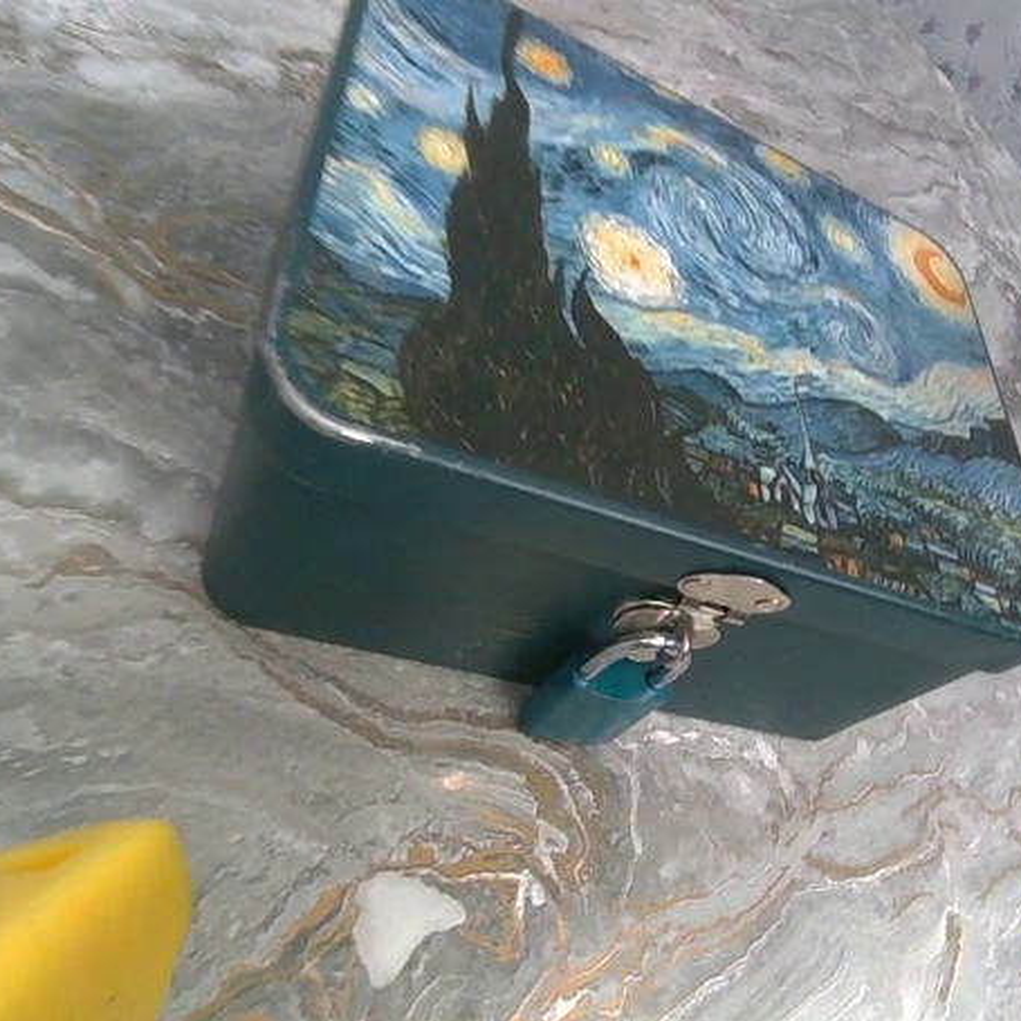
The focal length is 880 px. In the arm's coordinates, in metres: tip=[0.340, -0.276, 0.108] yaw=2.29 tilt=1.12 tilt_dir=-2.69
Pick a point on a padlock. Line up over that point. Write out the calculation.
Padlock: pixel (604, 694)
Going straight down, the gripper lands at: (366, 980)
Offset right in the picture ≈ 0.033 m
Offset up in the picture ≈ 0.053 m
Picture right, in the arm's axes = (cos(yaw), sin(yaw)) = (cos(2.29), sin(2.29)) = (-0.659, 0.752)
Picture up, in the arm's axes = (-sin(yaw), cos(yaw)) = (-0.752, -0.659)
Move = offset right · picture right + offset up · picture up = 0.033 · (-0.659, 0.752) + 0.053 · (-0.752, -0.659) = (-0.062, -0.010) m
Target = tip + move = (0.340, -0.276) + (-0.062, -0.010) = (0.278, -0.286) m
Distance to move = √((-0.062)² + (-0.010)²) = 0.063 m
Lined up to begin with (within 0.02 m)? 0.063 ≥ 0.02, so no
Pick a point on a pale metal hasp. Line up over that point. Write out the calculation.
Pale metal hasp: pixel (716, 598)
Going straight down, the gripper lands at: (366, 980)
Offset right in the picture ≈ 0.037 m
Offset up in the picture ≈ 0.058 m
Picture right, in the arm's axes = (cos(yaw), sin(yaw)) = (cos(2.29), sin(2.29)) = (-0.659, 0.752)
Picture up, in the arm's axes = (-sin(yaw), cos(yaw)) = (-0.752, -0.659)
Move = offset right · picture right + offset up · picture up = 0.037 · (-0.659, 0.752) + 0.058 · (-0.752, -0.659) = (-0.068, -0.010) m
Target = tip + move = (0.340, -0.276) + (-0.068, -0.010) = (0.272, -0.286) m
Distance to move = √((-0.068)² + (-0.010)²) = 0.069 m
Lined up to begin with (within 0.02 m)? 0.069 ≥ 0.02, so no
